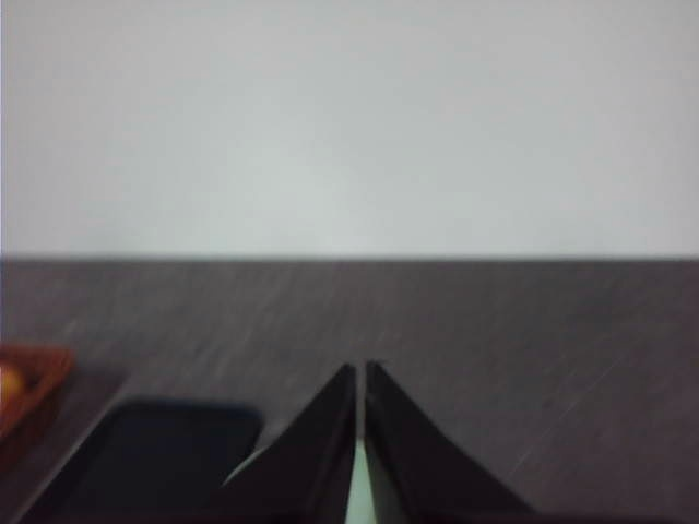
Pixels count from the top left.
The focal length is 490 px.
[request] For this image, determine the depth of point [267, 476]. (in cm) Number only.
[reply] 7.5
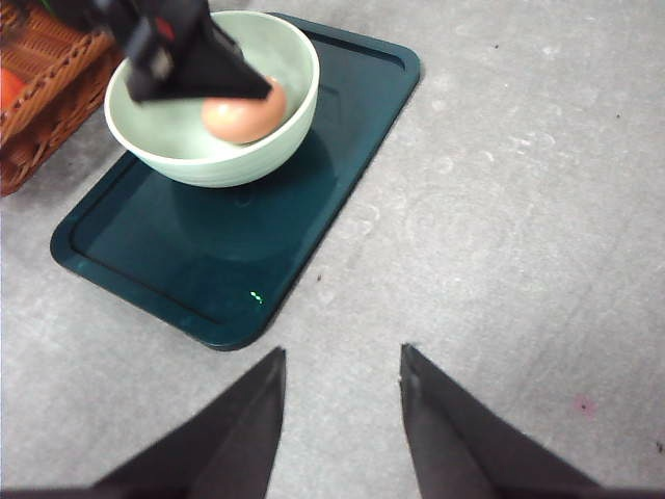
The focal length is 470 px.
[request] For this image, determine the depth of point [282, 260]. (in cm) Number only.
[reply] 29.3
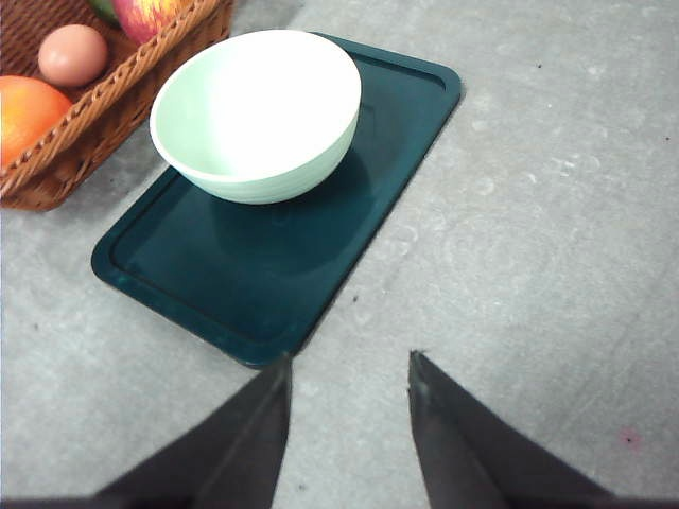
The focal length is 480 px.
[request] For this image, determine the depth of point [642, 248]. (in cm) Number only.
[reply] 28.7
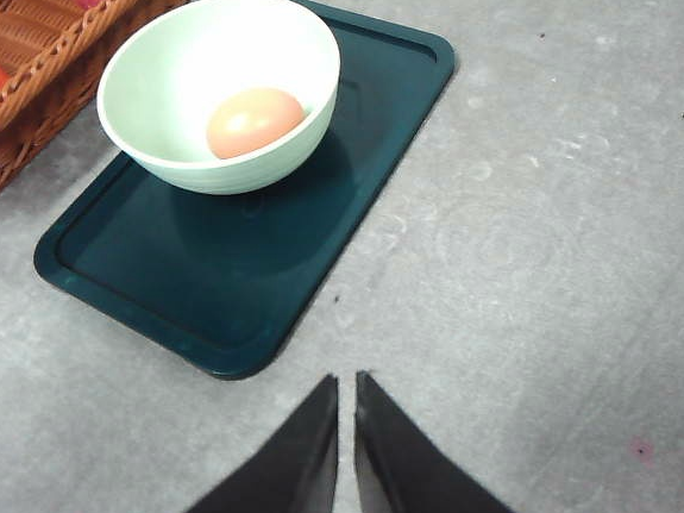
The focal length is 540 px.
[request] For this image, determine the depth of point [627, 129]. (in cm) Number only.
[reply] 32.7
